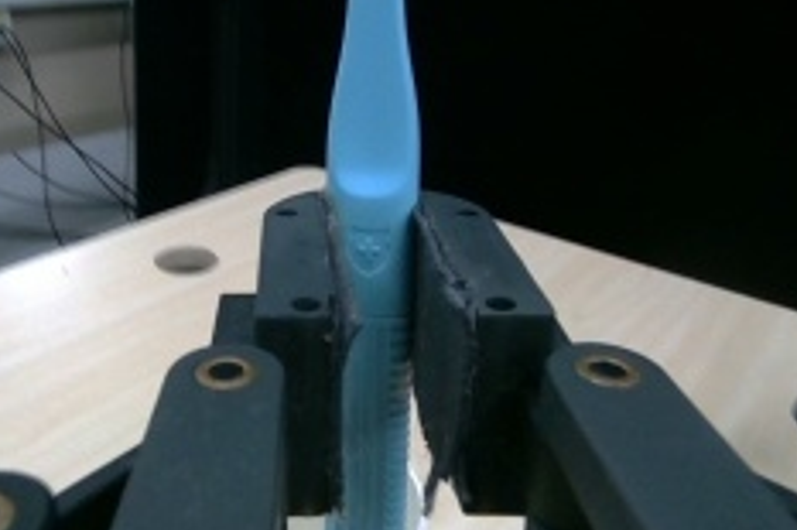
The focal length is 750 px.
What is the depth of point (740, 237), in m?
1.016
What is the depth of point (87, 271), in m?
0.527
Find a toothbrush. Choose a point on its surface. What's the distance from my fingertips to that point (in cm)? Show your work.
Where the fingertips would meet: at (374, 251), depth ≈ 11.4 cm
Toothbrush: at (371, 135), depth ≈ 9.5 cm
Forward = object depth − fingertip depth = 9.5 − 11.4 = -1.9 cm
Right of the fingertips ≈ -0.2 cm
Down from the fingertips ≈ -1.6 cm
Straight-line distance = √(forward² + right² + down²) = √((-1.9)² + (-0.2)² + (-1.6)²) = 2.5 cm
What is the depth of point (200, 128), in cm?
143.8
